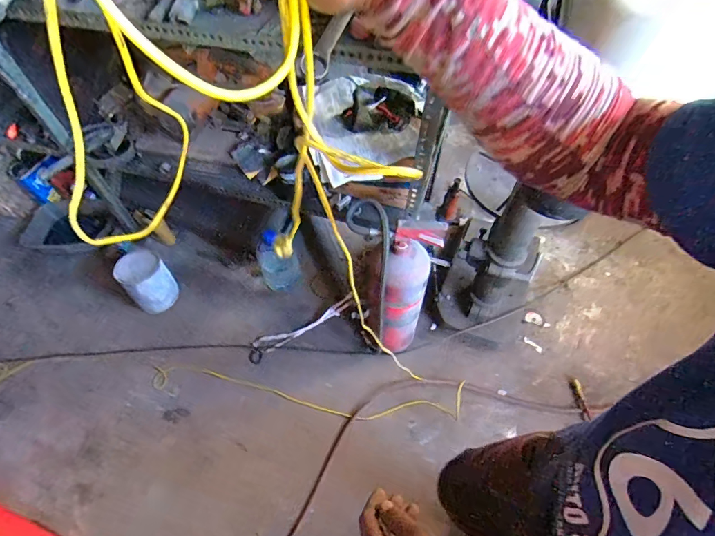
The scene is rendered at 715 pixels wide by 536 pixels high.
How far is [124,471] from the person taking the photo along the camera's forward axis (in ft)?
4.226

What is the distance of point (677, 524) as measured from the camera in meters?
0.235

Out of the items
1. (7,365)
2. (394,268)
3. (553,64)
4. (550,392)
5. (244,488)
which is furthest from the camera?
(7,365)

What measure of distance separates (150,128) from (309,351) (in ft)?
3.203

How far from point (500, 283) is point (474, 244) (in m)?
0.246

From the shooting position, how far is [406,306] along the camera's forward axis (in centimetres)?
114.3

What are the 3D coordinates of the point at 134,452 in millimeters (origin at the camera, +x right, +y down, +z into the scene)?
(-752, 624, 1324)

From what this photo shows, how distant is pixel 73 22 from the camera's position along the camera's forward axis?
0.946m

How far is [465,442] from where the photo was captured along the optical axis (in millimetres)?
1335

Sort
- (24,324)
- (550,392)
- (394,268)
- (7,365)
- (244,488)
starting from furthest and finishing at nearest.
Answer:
(24,324) > (7,365) > (550,392) > (244,488) > (394,268)

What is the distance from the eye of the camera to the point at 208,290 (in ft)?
5.422

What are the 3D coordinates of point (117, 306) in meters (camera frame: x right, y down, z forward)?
(-0.999, 0.160, 1.638)

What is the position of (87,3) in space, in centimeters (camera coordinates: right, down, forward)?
(-64.0, -62.8, 93.2)

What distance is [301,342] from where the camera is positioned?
59.98 inches

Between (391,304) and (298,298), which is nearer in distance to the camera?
(391,304)

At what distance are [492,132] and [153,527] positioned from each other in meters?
1.440

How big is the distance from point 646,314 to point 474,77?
1.686 m

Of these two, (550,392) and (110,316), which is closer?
(550,392)

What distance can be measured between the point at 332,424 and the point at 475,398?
50.2 centimetres

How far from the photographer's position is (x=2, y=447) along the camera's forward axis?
136.5cm

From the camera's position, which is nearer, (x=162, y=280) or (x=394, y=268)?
(x=394, y=268)

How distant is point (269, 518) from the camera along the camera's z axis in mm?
1202

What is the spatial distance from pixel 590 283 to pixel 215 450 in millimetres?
1557
